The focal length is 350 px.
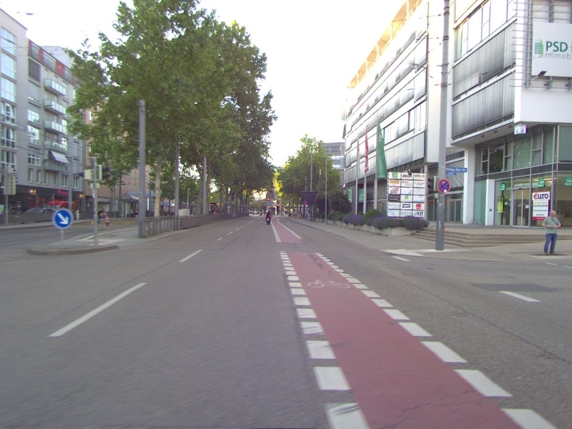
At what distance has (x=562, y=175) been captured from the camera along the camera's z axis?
2215 centimetres

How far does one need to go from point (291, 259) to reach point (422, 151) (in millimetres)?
30025

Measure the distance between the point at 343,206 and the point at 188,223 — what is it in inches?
872

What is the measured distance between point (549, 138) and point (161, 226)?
81.6 ft

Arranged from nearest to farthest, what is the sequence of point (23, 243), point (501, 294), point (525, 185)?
1. point (501, 294)
2. point (23, 243)
3. point (525, 185)

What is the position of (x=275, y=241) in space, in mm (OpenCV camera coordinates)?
(-494, 1216, 16275)

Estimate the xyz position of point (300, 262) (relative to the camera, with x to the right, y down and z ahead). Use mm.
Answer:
(410, 1349, 10146)

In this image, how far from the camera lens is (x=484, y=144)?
30.5m

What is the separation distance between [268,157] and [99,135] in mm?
52102

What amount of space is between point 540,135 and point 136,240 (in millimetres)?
25382

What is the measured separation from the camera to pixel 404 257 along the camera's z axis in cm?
1269

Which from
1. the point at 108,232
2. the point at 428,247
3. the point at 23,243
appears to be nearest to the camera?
the point at 23,243

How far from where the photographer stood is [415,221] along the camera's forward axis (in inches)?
914

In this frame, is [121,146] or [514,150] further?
[514,150]

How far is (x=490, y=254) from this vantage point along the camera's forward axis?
1359 centimetres

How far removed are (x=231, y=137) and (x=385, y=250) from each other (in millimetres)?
10432

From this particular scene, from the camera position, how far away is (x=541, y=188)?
913 inches

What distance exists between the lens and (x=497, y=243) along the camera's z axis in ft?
54.1

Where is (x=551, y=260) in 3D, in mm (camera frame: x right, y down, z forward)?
(9270, 1551, 12282)

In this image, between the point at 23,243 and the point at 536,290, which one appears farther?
the point at 23,243

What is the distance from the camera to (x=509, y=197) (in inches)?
1027

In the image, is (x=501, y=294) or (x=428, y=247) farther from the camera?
(x=428, y=247)

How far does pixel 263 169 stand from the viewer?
74.0 metres
